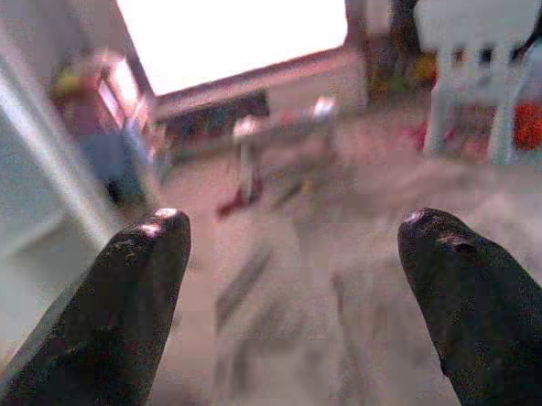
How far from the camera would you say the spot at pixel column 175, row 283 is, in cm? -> Approximately 8.9 cm.
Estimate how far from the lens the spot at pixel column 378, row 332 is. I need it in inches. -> About 37.8 in from the camera.
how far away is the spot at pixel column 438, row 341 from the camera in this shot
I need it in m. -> Looks like 0.081 m.
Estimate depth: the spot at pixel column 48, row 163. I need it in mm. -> It's about 494 mm away.
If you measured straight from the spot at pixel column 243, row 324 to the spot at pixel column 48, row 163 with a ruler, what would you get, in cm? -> 75.2 cm or so.
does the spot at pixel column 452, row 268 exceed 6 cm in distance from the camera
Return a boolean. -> True
